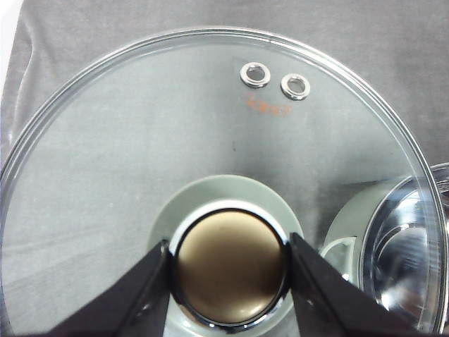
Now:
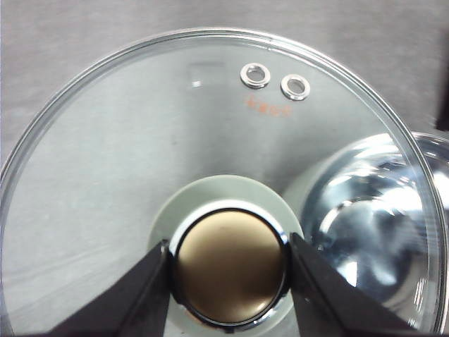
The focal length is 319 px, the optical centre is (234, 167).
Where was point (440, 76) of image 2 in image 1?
out of view
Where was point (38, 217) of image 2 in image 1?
[102, 203]
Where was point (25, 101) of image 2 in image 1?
[101, 96]
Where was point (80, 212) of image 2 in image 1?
[140, 203]
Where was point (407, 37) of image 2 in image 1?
out of view
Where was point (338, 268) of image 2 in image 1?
[390, 290]
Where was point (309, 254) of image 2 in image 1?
on the gripper
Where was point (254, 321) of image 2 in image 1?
moved
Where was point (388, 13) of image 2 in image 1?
out of view
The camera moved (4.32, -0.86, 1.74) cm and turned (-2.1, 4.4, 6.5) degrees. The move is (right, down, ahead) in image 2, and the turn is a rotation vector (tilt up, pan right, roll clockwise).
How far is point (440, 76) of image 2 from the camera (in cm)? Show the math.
Same point in image 1: out of view, so can't triangulate
Depth ≈ 49.9 cm
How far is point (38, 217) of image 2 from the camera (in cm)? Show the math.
Same point in image 1: (102, 203)
Lens distortion: small
Without the rotation = (102, 203) rotated by (2.1, -4.4, -6.5) degrees = (78, 209)
Parallax in x = 78 − 38 = 40 px
Pixels from centre = 78 − 234 = -156 px
Depth = (focal length × move right − pixels from centre × move ahead) / parallax = (319 × 4.32 − (-156) × 1.74) / 40 = (1378.08 − (-271.44)) / 40 = 1649.52 / 40 = 41.2 cm
